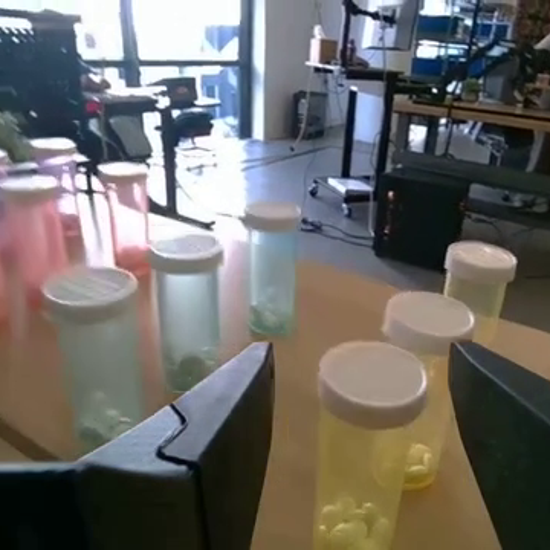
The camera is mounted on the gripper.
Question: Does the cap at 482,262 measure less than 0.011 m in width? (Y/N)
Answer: N

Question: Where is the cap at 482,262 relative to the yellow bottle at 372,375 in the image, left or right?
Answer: right

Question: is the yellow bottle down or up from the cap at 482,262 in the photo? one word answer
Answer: down

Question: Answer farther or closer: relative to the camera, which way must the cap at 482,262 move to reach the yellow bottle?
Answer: closer

